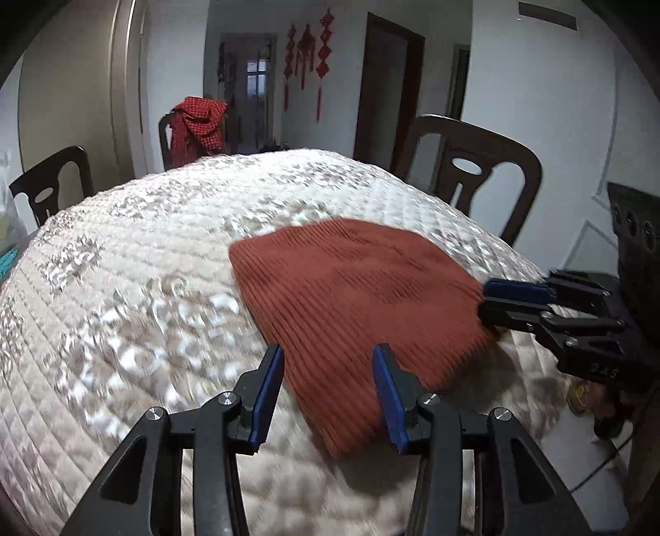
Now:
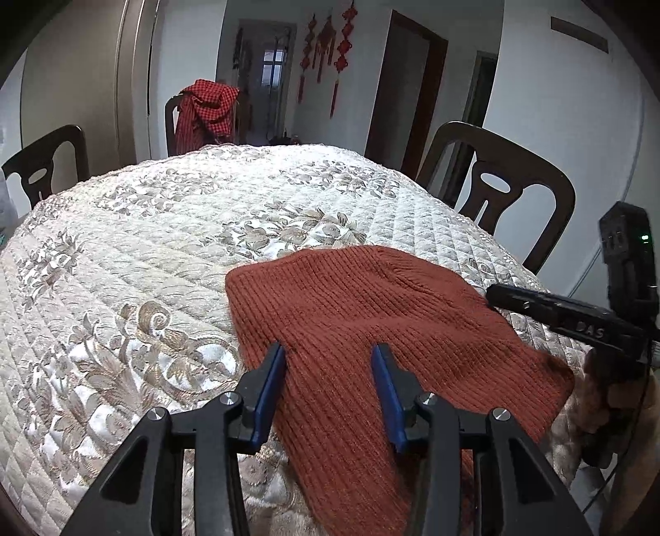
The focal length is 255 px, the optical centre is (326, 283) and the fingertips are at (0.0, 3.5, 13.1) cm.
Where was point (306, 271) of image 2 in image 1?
[289, 239]
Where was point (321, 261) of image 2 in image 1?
[300, 232]
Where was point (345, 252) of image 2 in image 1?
[323, 225]
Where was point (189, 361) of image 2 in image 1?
[203, 308]
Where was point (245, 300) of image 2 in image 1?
[246, 262]
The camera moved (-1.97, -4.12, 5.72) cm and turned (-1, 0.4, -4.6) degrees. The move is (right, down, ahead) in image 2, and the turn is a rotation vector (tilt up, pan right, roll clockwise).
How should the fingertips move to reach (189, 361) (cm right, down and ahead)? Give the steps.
In image 1: (203, 308)
Lens distortion: too large to triangulate
Depth by eye ≈ 14.3 cm
Right of the camera ≈ -8.9 cm
Down from the camera ≈ 5.1 cm
From the fingertips = (right, down, depth) - fingertips = (-8.9, 5.1, 14.3) - (0.0, 3.5, 13.1) = (-8.9, 1.6, 1.2) cm
Between the fingers? no
